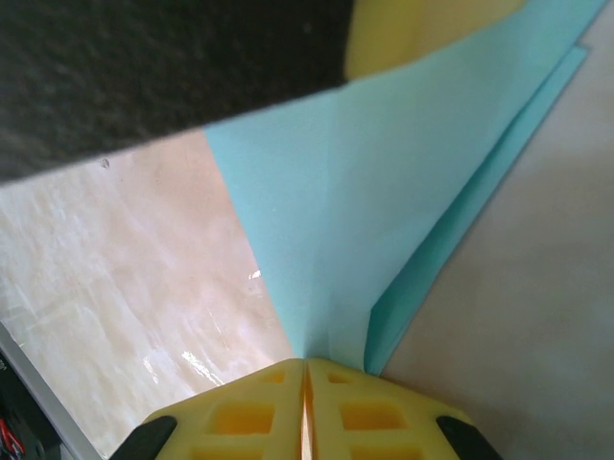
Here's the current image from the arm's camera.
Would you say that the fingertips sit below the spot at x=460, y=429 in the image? no
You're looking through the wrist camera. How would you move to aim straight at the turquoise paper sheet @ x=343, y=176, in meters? right: 0.006; up: 0.051
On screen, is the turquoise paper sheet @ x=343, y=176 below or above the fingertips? above
